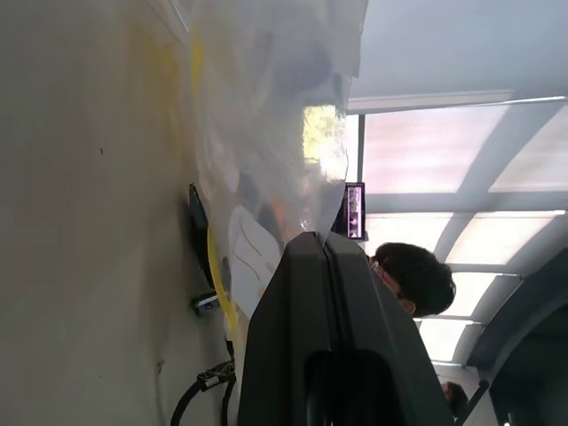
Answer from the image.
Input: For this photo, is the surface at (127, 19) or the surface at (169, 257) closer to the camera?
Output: The surface at (127, 19).
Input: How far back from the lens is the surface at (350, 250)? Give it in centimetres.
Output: 8.0 centimetres.
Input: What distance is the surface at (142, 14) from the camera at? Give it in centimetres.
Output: 18.4 centimetres.
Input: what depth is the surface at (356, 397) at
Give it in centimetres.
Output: 6.1 centimetres.
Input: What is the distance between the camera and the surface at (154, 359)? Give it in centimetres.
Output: 19.4 centimetres.
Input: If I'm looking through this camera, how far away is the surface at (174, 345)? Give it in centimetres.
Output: 21.5 centimetres.
